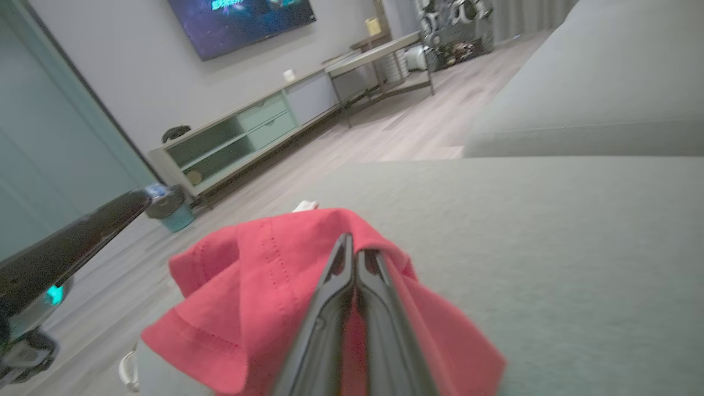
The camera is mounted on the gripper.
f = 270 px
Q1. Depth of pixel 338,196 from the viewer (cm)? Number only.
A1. 44.6

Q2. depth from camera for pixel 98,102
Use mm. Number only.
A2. 1628

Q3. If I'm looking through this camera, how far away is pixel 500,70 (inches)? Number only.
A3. 81.8

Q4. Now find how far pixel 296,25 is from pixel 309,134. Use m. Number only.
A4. 0.968

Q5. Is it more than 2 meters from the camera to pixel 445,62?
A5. yes

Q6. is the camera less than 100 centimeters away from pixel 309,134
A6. no

